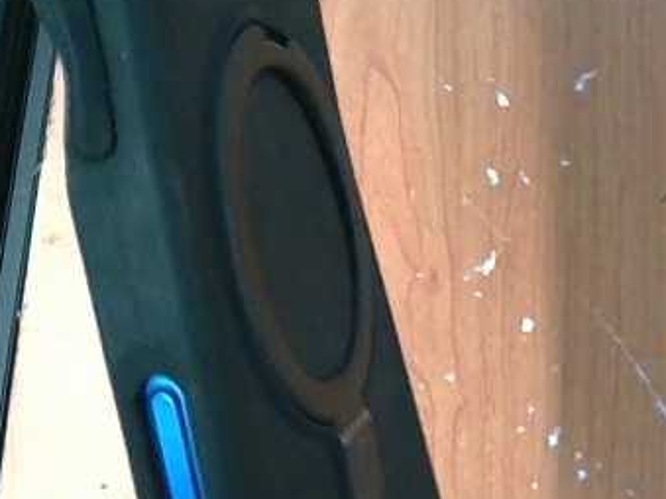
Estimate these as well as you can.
the depth at the spot at pixel x=44, y=63? Reply in plain English.

The spot at pixel x=44, y=63 sits about 315 millimeters away.

the depth at the spot at pixel x=427, y=16? Reply in plain English.

The spot at pixel x=427, y=16 sits about 308 millimeters away.

the depth at the spot at pixel x=397, y=199? Reply in plain English.

The spot at pixel x=397, y=199 sits about 290 millimeters away.

the depth at the spot at pixel x=164, y=276? Reply in plain English.

The spot at pixel x=164, y=276 sits about 74 millimeters away.

the depth at the spot at pixel x=79, y=0? Reply in plain English.

The spot at pixel x=79, y=0 sits about 73 millimeters away.

